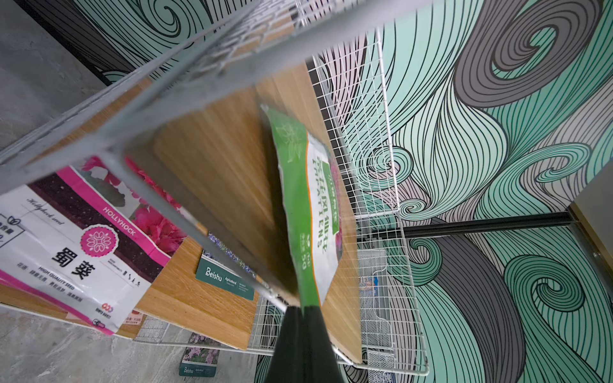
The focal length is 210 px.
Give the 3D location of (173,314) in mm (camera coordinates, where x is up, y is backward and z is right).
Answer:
(-114, -221, -133)

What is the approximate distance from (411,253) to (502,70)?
56.3cm

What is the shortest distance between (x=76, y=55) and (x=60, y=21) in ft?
0.164

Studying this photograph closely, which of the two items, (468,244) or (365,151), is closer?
(365,151)

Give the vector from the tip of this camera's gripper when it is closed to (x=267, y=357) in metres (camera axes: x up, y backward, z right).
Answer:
(-0.496, -0.675, -0.125)

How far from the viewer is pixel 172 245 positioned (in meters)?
0.225

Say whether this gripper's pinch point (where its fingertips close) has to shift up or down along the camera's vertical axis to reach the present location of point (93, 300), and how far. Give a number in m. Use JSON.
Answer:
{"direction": "down", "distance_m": 0.025}

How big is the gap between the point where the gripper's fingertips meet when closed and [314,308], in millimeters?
9

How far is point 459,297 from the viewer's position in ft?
2.138

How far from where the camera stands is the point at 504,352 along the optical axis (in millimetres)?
559

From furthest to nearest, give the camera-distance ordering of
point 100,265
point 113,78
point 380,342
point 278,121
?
1. point 380,342
2. point 113,78
3. point 100,265
4. point 278,121

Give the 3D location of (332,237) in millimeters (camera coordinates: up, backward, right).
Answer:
(-27, -149, 21)

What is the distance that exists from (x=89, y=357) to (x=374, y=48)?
662 millimetres

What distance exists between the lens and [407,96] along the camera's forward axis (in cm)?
41.1

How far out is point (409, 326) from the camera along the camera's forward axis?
2.160 feet

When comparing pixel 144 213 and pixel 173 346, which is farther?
pixel 173 346

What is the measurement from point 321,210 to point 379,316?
0.649 meters

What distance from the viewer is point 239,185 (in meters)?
0.081

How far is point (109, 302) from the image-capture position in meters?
0.173

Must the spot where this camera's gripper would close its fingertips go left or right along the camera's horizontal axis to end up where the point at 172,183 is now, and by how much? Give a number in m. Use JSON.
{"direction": "left", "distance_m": 0.036}

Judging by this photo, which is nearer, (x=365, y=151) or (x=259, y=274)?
(x=259, y=274)

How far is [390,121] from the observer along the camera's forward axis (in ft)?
1.504

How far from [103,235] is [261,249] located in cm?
16.9

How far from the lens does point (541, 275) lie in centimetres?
60.7

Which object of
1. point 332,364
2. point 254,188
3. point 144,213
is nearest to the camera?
point 332,364

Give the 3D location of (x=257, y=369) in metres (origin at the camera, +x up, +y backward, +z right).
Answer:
(-0.543, -0.715, -0.150)

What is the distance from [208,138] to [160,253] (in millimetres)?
195
